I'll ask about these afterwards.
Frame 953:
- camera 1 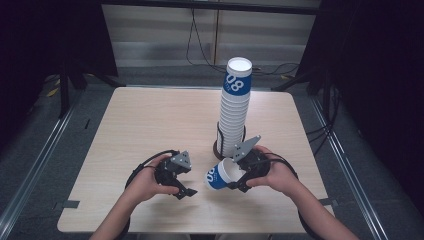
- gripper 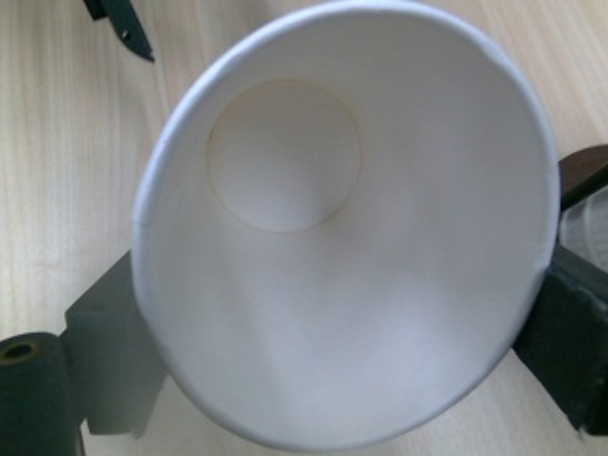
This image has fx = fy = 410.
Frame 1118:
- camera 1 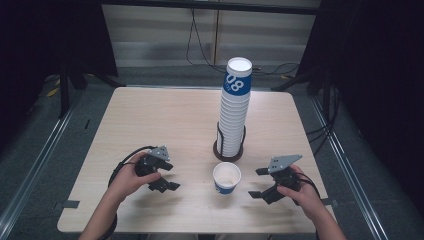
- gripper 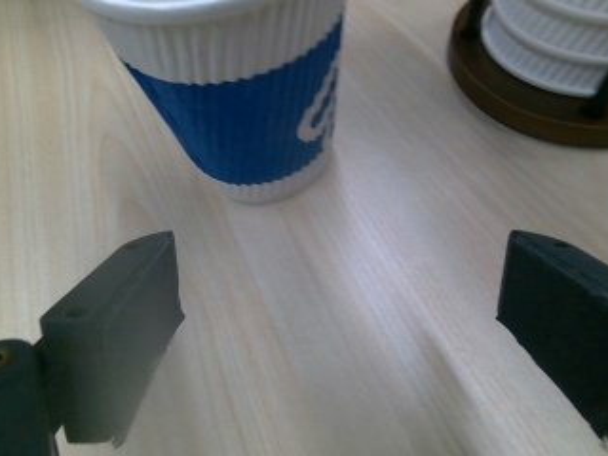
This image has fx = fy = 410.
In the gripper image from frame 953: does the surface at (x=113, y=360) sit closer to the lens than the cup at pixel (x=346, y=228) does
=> Yes
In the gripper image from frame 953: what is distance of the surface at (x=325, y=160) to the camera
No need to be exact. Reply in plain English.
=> The surface at (x=325, y=160) is at a depth of 153mm.
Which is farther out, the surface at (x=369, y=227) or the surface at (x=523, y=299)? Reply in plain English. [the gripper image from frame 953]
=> As for the surface at (x=369, y=227) and the surface at (x=523, y=299), the farther away is the surface at (x=369, y=227).
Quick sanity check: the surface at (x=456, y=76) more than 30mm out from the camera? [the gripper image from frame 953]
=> Yes
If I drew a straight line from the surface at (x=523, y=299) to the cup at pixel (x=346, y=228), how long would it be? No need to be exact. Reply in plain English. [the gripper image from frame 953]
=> The real-world distance between the surface at (x=523, y=299) and the cup at pixel (x=346, y=228) is approximately 75mm.
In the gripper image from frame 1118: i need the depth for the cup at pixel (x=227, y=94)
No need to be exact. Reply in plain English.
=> Seen from the camera, the cup at pixel (x=227, y=94) lies at a depth of 108mm.
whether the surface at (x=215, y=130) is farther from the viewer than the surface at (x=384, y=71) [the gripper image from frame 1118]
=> No
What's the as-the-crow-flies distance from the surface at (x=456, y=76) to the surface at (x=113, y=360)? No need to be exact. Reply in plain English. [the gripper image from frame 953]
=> The actual distance between the surface at (x=456, y=76) and the surface at (x=113, y=360) is close to 79mm.
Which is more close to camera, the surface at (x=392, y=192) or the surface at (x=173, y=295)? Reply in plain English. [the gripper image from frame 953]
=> Comparing the surface at (x=392, y=192) and the surface at (x=173, y=295), the smaller distance from the camera belongs to the surface at (x=173, y=295).
